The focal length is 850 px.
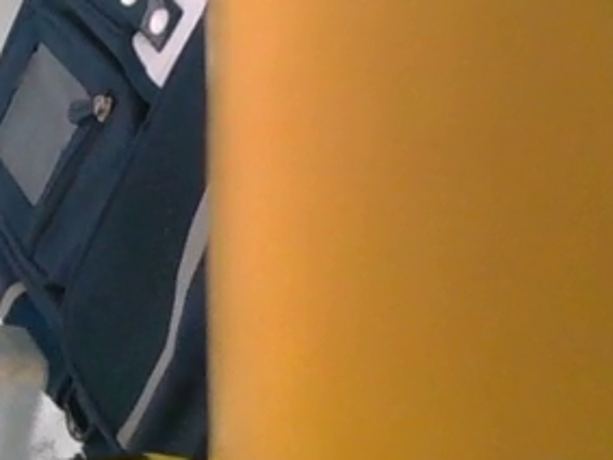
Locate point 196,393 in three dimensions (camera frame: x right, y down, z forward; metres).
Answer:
(-0.049, 0.072, 0.388)

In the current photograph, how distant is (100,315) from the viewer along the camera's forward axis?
0.440 m

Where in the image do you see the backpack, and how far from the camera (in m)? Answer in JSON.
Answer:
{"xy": [98, 183], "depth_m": 0.459}

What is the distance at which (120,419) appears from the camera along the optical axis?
16.48 inches

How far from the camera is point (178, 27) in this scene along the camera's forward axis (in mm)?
425

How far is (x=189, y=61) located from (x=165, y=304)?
0.386ft

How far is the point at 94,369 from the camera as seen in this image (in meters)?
0.438

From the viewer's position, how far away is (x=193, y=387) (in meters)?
0.388

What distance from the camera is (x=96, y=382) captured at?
0.436 meters

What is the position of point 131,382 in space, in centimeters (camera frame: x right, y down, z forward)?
(-8.3, 7.2, 41.6)

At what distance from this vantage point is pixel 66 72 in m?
0.495

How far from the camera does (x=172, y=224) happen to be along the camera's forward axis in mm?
407
